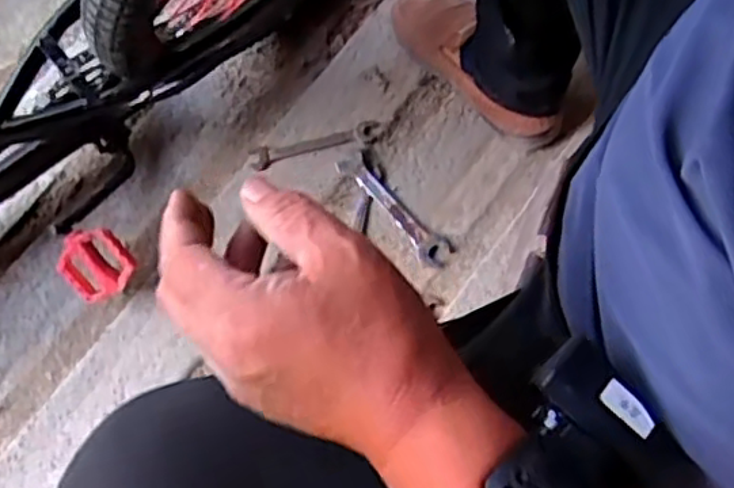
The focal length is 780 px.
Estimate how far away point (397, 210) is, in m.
0.92
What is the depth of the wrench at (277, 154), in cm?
95.8
